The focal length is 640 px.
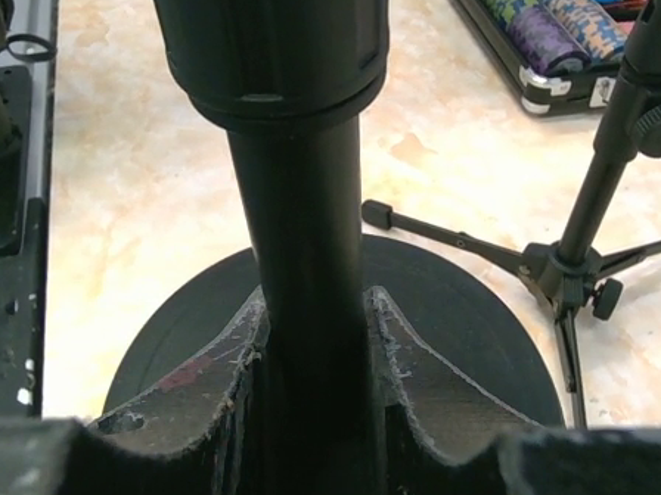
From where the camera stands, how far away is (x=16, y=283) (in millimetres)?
365

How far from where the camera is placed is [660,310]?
35.5 centimetres

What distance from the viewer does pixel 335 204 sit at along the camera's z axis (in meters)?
0.095

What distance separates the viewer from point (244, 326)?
0.381 ft

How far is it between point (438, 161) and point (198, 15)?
0.379 metres

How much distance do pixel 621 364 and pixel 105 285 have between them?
28.5cm

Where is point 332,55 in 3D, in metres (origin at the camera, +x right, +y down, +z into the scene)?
(0.000, -0.023, 0.075)

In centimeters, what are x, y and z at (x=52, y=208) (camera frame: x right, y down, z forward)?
(-17.7, -2.5, 40.8)

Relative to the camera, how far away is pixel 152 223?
0.400 metres

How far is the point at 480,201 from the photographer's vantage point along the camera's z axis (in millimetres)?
413

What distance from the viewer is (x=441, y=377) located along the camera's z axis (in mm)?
93

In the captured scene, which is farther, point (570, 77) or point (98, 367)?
point (570, 77)

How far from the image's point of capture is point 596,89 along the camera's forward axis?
1.473 ft

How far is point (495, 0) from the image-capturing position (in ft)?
1.691

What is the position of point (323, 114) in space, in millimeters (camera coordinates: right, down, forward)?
(-1, -17, 80)

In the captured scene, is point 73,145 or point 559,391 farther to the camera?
point 73,145

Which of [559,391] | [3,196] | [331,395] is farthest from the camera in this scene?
[3,196]

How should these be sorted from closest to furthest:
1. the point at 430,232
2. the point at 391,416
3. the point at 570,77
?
the point at 391,416 → the point at 430,232 → the point at 570,77

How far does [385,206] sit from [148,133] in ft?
0.618

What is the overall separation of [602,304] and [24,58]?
0.465 meters

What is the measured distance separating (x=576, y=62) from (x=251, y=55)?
438mm

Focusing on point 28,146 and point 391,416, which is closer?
point 391,416

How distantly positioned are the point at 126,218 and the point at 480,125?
10.09 inches
